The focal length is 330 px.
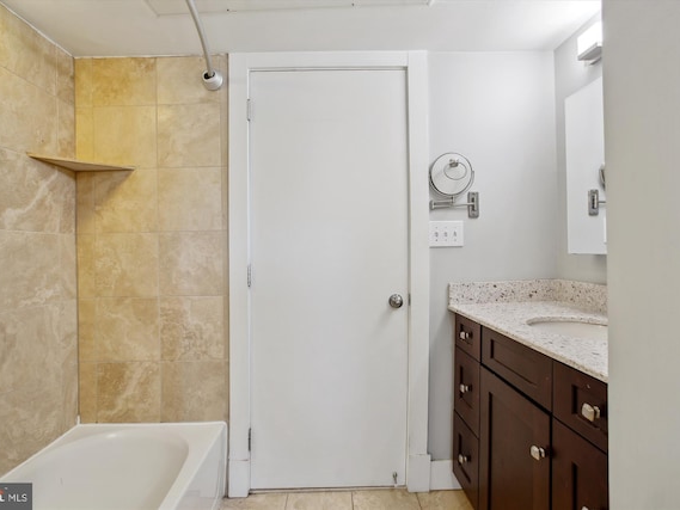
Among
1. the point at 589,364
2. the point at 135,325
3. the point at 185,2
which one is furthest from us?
the point at 135,325

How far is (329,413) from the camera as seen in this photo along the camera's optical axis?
158 cm

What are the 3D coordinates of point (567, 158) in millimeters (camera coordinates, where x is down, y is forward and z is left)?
(-461, 1578, -1079)

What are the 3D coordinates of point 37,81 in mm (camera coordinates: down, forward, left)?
(-736, 1349, 1287)

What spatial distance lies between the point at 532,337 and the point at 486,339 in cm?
29

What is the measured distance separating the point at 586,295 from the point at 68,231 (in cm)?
237

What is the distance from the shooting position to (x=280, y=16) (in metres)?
1.33

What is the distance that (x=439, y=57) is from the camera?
5.30 feet

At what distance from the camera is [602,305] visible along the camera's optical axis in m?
1.38

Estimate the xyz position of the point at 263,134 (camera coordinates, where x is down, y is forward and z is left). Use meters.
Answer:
(-0.58, 1.56, 0.37)

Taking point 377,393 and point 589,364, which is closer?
point 589,364

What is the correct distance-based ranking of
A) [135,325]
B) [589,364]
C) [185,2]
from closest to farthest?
1. [589,364]
2. [185,2]
3. [135,325]

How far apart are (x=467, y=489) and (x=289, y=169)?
1657 millimetres

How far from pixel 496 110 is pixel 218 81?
4.44 feet

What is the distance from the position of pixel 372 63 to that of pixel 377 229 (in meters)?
0.80

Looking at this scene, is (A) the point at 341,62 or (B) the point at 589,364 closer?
(B) the point at 589,364

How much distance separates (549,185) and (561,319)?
27.9 inches

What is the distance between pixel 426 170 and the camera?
1576 mm

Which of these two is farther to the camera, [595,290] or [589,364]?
[595,290]

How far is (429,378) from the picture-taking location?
1.62 meters

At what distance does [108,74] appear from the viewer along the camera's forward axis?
1.54 metres

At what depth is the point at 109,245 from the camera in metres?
1.54

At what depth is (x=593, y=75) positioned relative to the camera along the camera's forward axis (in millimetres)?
1415
